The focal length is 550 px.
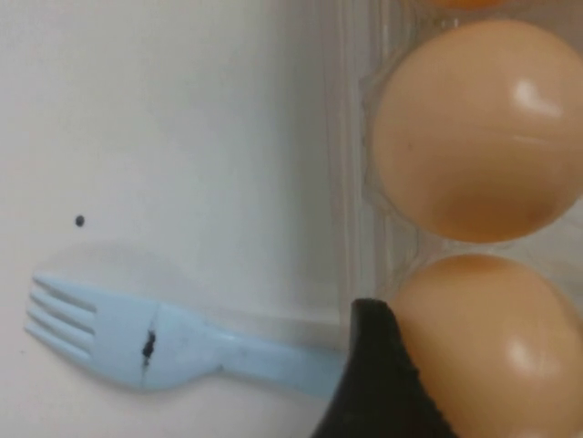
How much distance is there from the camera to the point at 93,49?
0.481 feet

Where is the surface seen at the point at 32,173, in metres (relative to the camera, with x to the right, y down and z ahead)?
(-0.071, -0.014, 0.152)

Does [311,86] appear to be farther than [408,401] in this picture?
Yes

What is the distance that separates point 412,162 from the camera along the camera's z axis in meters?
0.11

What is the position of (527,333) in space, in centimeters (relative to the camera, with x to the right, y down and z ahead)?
(4.3, 2.0, 10.3)

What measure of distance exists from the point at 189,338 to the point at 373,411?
0.09m

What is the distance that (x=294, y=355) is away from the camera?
153mm

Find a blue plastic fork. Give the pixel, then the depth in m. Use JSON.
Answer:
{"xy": [137, 338], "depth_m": 0.145}

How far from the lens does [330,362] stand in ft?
0.50

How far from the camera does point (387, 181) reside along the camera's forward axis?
4.47 inches

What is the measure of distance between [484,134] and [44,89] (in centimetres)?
11.3

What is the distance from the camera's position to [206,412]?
16.4cm

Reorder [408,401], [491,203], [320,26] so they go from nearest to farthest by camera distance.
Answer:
[408,401] < [491,203] < [320,26]

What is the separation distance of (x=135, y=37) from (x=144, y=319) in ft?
0.24

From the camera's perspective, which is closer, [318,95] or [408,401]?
[408,401]

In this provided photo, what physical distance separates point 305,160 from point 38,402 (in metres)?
0.11

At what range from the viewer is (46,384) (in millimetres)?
163

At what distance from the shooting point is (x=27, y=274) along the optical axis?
15.7cm
